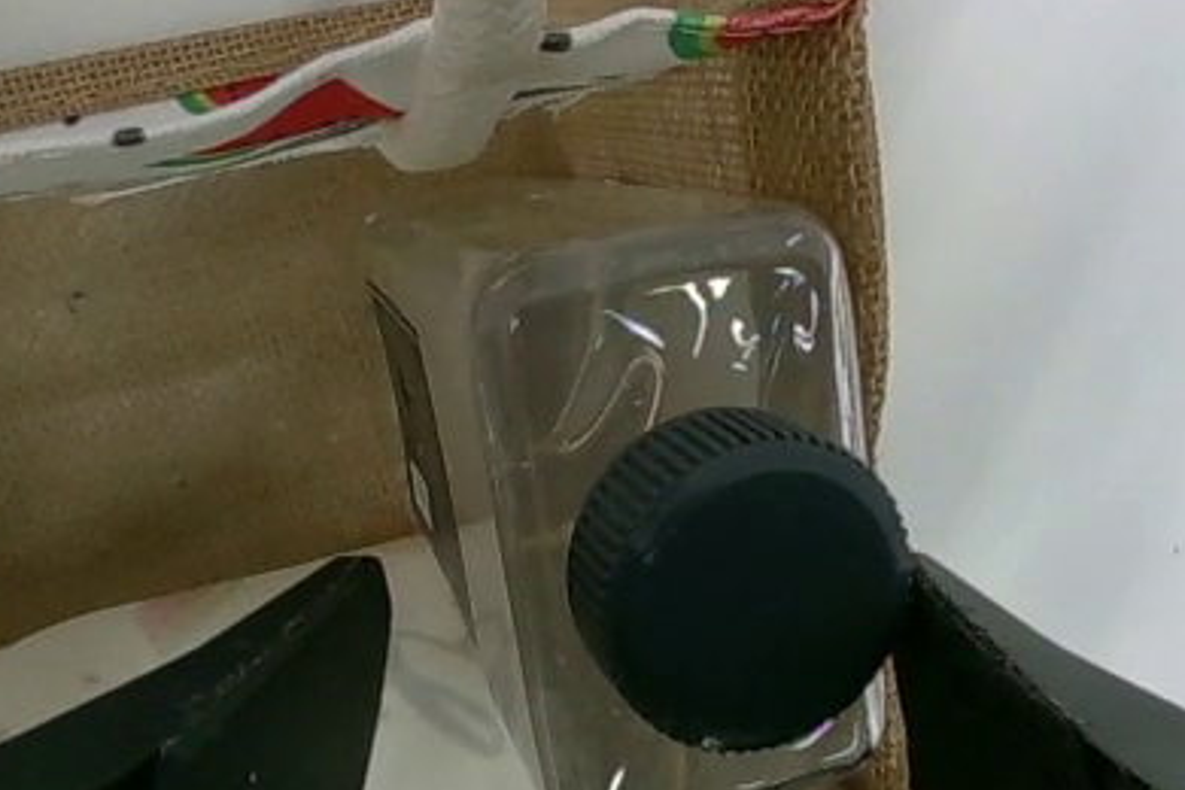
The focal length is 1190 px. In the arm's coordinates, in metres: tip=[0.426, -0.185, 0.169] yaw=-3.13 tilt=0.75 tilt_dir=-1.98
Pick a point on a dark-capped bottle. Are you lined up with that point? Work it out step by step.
Dark-capped bottle: at (666, 402)
Going straight down, the gripper lands at: (416, 401)
Offset right in the image ≈ -0.002 m
Offset up in the image ≈ 0.026 m
Image right, in the arm's axes = (cos(yaw), sin(yaw)) = (cos(-3.13), sin(-3.13)) = (-1.000, -0.012)
Image up, in the arm's axes = (-sin(yaw), cos(yaw)) = (0.012, -1.000)
Move = offset right * image right + offset up * image up = -0.002 * (-1.000, -0.012) + 0.026 * (0.012, -1.000) = (0.002, -0.026) m
Goal = tip + move = (0.426, -0.185) + (0.002, -0.026) = (0.428, -0.211) m
Distance to move = sqrt(0.002^2 + (-0.026)^2) = 0.026 m
Lined up (within 0.02 m)? 0.026 >= 0.02, so no
